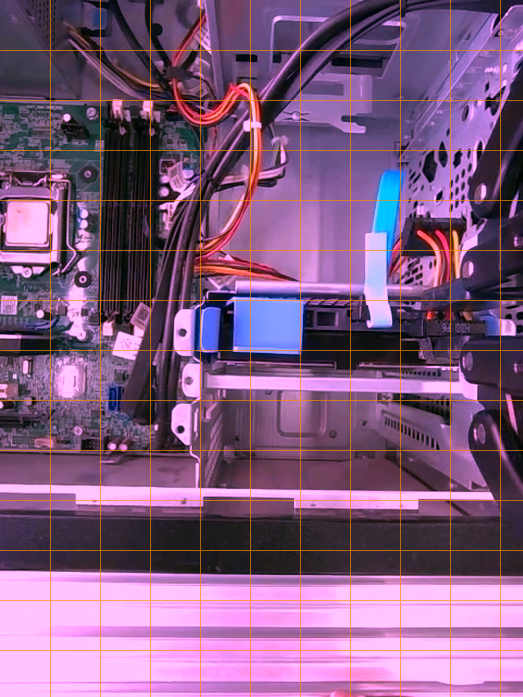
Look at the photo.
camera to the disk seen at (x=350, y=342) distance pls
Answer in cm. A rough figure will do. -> 17
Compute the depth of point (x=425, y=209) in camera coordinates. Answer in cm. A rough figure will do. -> 28
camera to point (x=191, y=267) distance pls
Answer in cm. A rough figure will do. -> 24
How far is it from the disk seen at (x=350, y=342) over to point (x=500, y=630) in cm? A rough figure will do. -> 30
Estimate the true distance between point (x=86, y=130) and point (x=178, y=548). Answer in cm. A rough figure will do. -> 29
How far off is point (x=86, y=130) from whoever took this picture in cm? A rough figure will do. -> 30
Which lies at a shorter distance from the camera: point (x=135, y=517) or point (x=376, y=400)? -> point (x=135, y=517)
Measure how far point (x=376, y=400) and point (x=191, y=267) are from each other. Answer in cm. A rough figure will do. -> 17
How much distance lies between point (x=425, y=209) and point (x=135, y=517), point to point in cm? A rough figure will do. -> 25
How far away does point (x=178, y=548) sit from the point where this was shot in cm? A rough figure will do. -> 14
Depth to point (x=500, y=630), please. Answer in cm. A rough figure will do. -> 32
